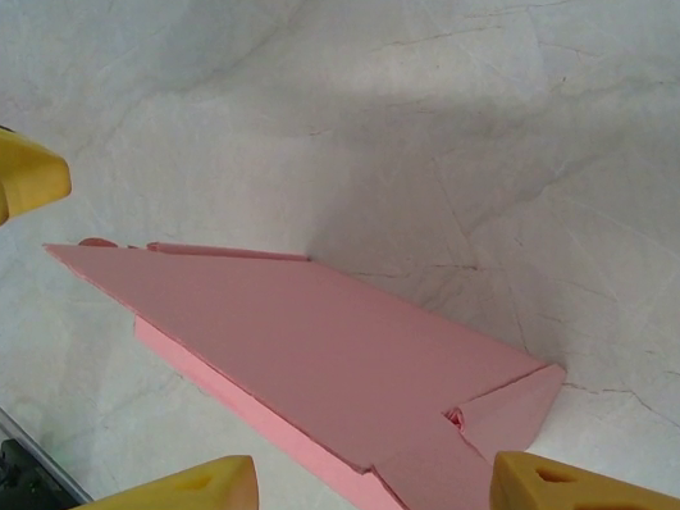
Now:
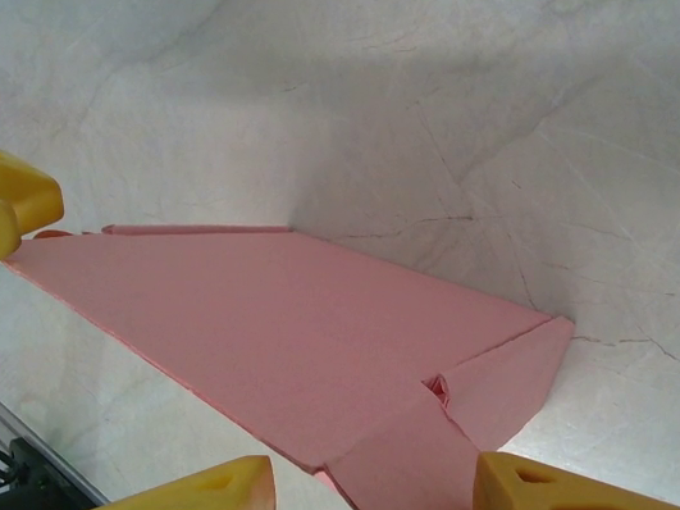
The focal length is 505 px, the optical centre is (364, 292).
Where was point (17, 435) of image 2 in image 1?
[9, 436]
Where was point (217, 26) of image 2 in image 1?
[249, 68]
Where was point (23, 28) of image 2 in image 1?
[58, 47]
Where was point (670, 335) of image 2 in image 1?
[647, 388]
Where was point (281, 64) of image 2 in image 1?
[308, 110]
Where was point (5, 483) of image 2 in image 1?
out of view
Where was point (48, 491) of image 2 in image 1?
[38, 494]
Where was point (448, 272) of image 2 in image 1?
[452, 315]
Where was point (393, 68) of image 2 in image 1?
[413, 126]
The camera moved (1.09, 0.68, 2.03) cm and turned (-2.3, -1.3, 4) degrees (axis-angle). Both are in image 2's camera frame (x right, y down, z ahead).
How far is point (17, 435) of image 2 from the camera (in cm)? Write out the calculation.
Match in image 1: (9, 436)
Lens distortion: small
With the camera's turn undone = (9, 436) rotated by (2.3, 1.3, -4) degrees = (40, 436)
Parallax in x = 40 - 17 = 23 px
Pixels from centre = 40 - 364 = -324 px
Depth = (focal length · move right - pixels from centre · move ahead) / parallax = (505 · 1.09 - (-324) · 2.03) / 23 = (550.45 - (-657.72)) / 23 = 1208.17 / 23 = 52.5 cm
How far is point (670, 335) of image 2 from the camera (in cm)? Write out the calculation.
Match in image 1: (647, 388)
Lens distortion: small
With the camera's turn undone = (647, 388) rotated by (2.3, 1.3, -4) degrees = (666, 348)
Parallax in y = 348 - 335 = 13 px
Pixels from centre = 348 - 292 = 56 px
Depth = (focal length · move down - pixels from centre · move ahead) / parallax = (505 · 0.68 - 56 · 2.03) / 13 = (343.4 - 113.68) / 13 = 229.72 / 13 = 17.7 cm
